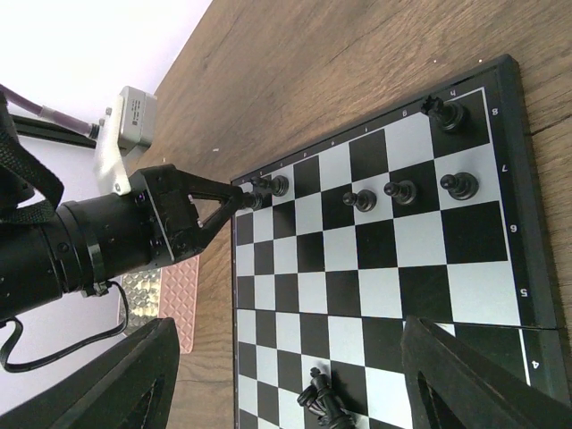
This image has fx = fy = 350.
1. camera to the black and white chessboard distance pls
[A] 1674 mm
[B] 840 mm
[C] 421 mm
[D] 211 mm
D
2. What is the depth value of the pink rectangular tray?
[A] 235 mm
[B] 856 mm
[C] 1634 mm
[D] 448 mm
D
